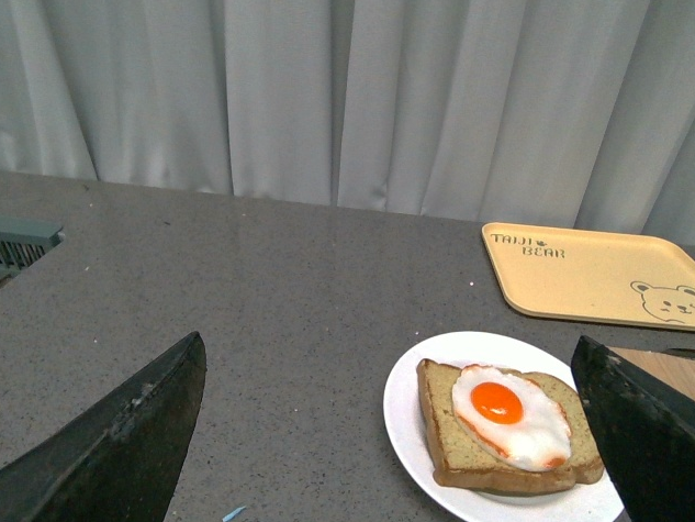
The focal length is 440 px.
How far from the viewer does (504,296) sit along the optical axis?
1.850 feet

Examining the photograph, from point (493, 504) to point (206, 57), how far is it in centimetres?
66.5

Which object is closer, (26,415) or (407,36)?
(26,415)

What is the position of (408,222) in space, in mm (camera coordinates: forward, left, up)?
(729, -102, 63)

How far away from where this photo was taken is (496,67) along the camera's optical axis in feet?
1.964

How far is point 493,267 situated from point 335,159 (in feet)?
0.993

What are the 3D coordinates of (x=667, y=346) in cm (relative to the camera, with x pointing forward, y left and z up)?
(50.4, -37.1, -9.9)

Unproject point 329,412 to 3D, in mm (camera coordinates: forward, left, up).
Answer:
(390, 16, -136)

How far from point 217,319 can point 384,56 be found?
41.6cm

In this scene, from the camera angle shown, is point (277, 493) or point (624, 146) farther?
point (624, 146)

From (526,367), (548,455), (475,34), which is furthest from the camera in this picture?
(475,34)

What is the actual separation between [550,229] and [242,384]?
1.816ft

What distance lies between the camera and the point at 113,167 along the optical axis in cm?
78.2

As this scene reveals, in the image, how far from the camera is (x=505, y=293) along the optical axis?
0.552 meters

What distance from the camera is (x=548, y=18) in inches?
22.52

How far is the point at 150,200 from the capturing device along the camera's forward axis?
29.12 inches

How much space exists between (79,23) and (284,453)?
2.253 ft

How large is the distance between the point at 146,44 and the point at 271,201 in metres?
0.299

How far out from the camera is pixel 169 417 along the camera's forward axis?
8.0 cm

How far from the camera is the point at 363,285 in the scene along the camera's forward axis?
56.6 cm

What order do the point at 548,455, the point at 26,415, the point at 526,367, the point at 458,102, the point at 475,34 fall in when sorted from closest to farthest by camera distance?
the point at 548,455 → the point at 26,415 → the point at 526,367 → the point at 475,34 → the point at 458,102

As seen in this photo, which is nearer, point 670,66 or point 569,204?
point 670,66

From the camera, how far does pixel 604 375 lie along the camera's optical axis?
0.086m
